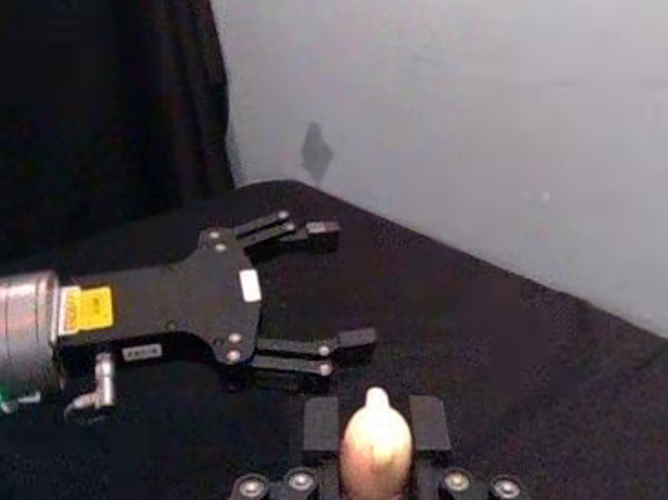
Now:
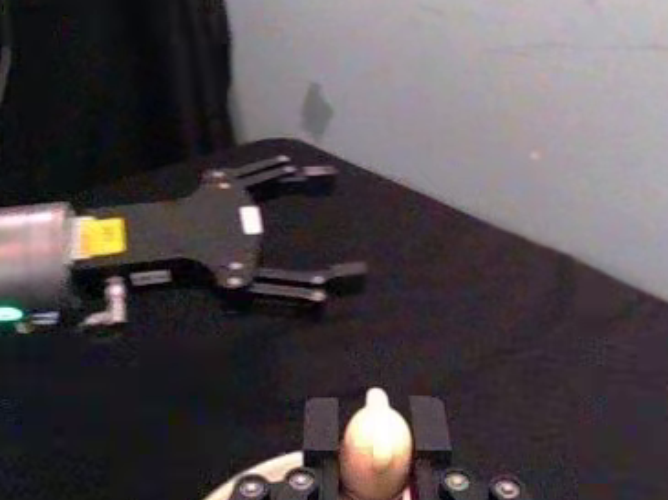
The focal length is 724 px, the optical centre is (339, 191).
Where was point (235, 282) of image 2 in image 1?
[234, 357]
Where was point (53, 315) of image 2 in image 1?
[38, 397]
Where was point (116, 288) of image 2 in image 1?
[105, 366]
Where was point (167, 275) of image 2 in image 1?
[160, 349]
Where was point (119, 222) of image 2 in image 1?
[108, 292]
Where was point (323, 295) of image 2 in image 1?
[329, 368]
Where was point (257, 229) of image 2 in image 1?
[256, 296]
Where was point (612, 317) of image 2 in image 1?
[635, 369]
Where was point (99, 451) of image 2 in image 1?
out of view
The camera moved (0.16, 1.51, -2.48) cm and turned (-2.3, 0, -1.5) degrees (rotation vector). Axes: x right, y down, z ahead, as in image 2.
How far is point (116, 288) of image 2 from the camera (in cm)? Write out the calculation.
Match in image 1: (105, 366)
Lens distortion: small
With the camera's turn undone = (105, 366) rotated by (2.3, 0, 1.5) degrees = (103, 329)
Shift in y = 329 - 288 = 41 px
Pixels from centre = 329 - 191 = 138 px
Depth = (focal length · move down - pixels from centre · move ahead) / shift = (724 · 1.51 - 138 · (-2.48)) / 41 = (1093.24 - (-342.24)) / 41 = 1435.48 / 41 = 35.0 cm
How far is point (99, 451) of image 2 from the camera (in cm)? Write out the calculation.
Match in image 1: out of view, so can't triangulate
Estimated depth ≈ 41.7 cm
